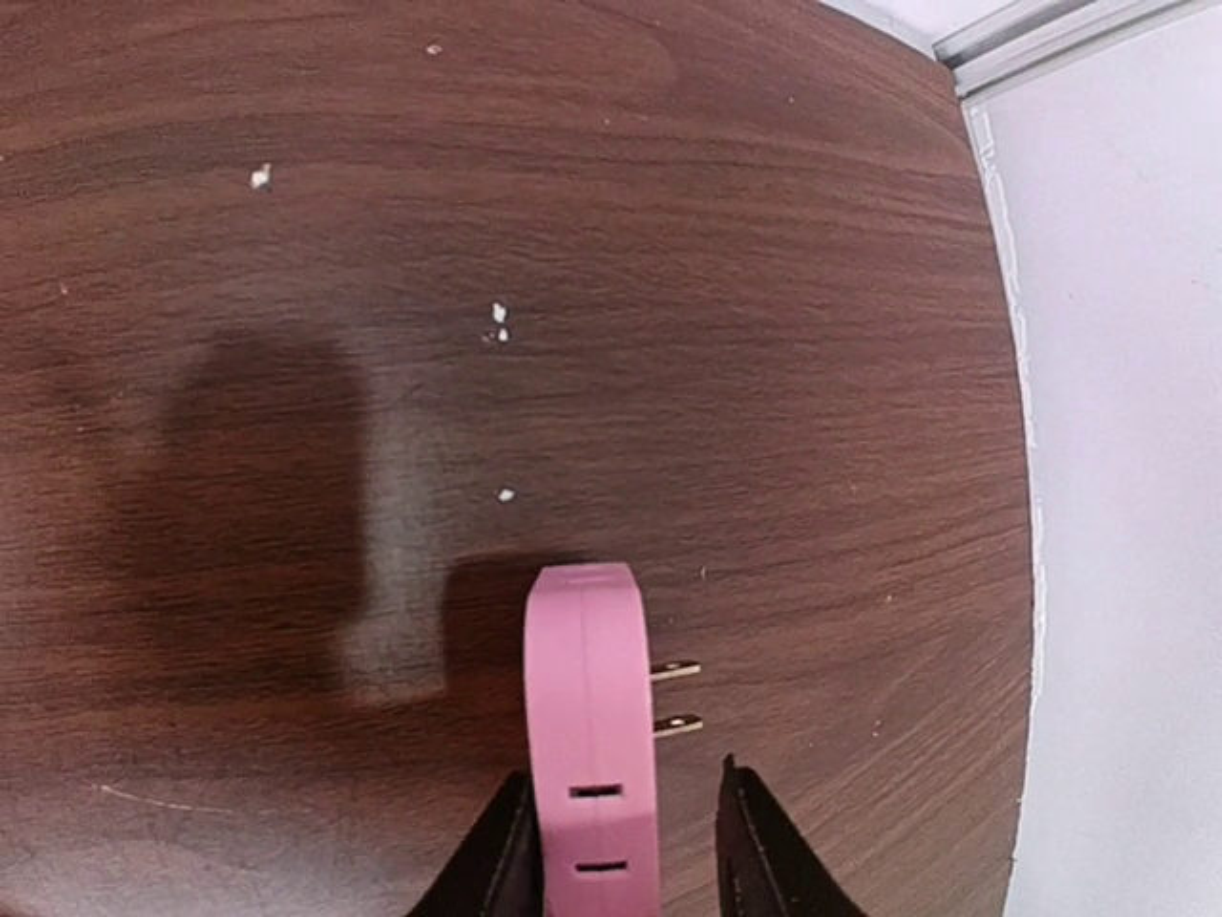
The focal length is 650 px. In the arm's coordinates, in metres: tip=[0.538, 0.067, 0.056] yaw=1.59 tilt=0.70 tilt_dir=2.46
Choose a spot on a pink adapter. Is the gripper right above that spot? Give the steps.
Pink adapter: pixel (590, 734)
Going straight down, the gripper lands at: (631, 801)
Gap right in the image ≈ -0.011 m
Gap up in the image ≈ 0.016 m
Image right, in the arm's axes = (cos(yaw), sin(yaw)) = (cos(1.59), sin(1.59)) = (-0.019, 1.000)
Image up, in the arm's axes = (-sin(yaw), cos(yaw)) = (-1.000, -0.019)
Move = gap right × image right + gap up × image up = -0.011 × (-0.019, 1.000) + 0.016 × (-1.000, -0.019) = (-0.016, -0.011) m
Goal = tip + move = (0.538, 0.067) + (-0.016, -0.011) = (0.522, 0.056) m
Distance to move = √((-0.016)² + (-0.011)²) = 0.019 m
Lined up (within 0.02 m)? 0.019 < 0.02, so yes
